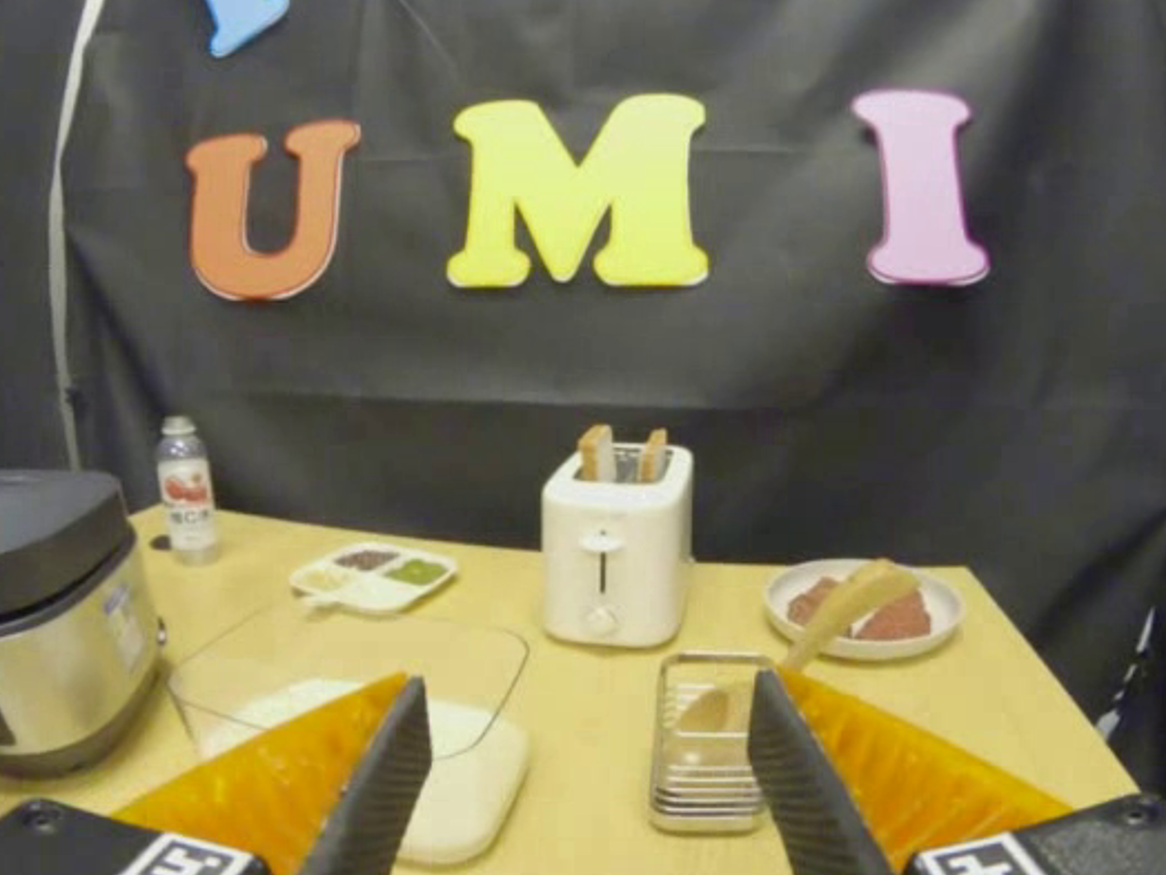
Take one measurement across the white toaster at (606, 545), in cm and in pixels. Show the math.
Real size ~ 13.3 cm
Edge pixels: (540, 544), (689, 548)
Size in pixels = sqrt((689 - 540)**2 + (548 - 544)**2) = 149 px
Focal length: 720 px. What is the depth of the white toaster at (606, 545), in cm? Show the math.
Depth = focal length * real size / size in pixels = 720 * 13.3 / 149 = 64.3 cm
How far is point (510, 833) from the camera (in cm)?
36.4
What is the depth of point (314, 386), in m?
1.018
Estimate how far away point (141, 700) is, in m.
0.432
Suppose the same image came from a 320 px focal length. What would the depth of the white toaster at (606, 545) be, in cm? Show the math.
Depth = focal length * real size / size in pixels = 320 * 13.3 / 149 = 28.6 cm
